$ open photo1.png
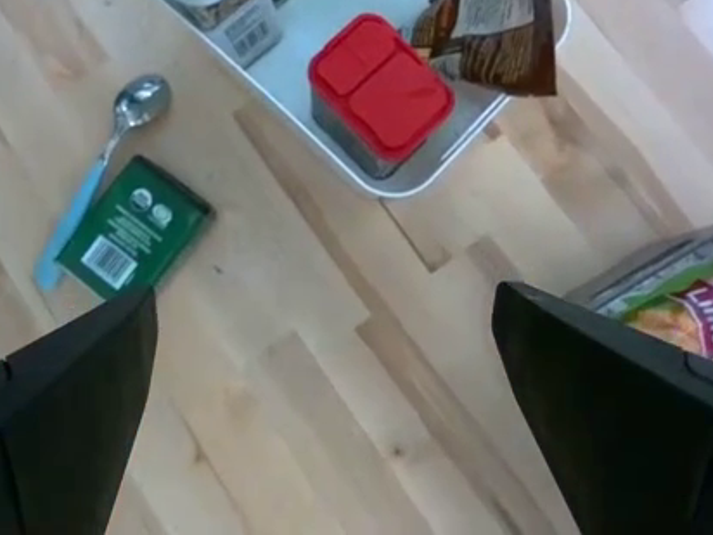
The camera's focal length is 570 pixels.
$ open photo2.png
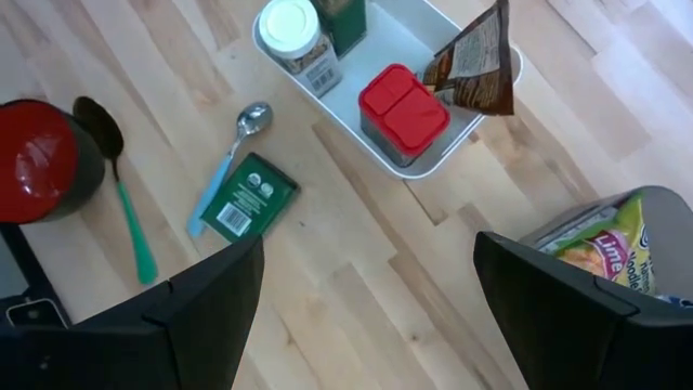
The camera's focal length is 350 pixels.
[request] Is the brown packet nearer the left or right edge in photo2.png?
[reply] right
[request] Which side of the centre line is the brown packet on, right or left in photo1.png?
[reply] right
